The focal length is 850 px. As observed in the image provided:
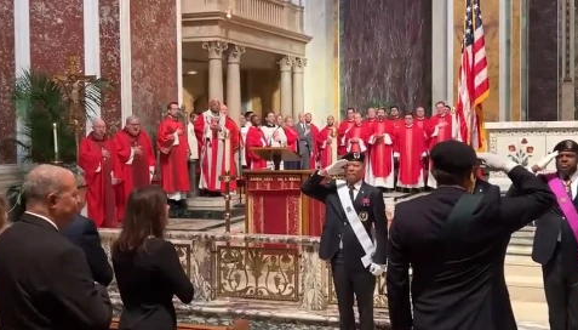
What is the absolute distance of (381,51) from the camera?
19967mm

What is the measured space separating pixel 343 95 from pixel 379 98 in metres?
0.94

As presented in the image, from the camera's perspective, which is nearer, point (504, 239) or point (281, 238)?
point (504, 239)

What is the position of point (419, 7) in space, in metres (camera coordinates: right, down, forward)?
(3.02, -3.63, 19.65)

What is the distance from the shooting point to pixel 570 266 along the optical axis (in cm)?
543

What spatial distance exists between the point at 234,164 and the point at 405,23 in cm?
678

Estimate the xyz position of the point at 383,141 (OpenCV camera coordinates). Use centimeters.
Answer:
(174, -44, 1565)

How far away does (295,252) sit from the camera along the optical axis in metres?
7.24

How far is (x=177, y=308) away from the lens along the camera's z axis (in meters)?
7.49

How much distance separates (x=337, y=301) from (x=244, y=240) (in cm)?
108

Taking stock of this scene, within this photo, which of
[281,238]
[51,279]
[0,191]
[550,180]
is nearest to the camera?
[51,279]

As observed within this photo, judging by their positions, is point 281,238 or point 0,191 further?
point 0,191

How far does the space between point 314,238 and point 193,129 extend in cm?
838

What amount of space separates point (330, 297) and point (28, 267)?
15.1 ft

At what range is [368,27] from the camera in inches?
793

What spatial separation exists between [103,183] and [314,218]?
3678 mm

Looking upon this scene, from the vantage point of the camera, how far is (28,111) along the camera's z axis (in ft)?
37.8

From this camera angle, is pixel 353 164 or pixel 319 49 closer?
pixel 353 164

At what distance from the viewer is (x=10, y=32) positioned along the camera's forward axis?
1193cm

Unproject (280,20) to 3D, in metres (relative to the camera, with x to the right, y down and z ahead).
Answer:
(-0.19, -3.25, 19.01)

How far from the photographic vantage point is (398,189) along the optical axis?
640 inches

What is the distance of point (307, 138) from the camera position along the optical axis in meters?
16.5

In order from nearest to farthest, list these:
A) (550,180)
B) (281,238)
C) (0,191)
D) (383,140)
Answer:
(550,180)
(281,238)
(0,191)
(383,140)
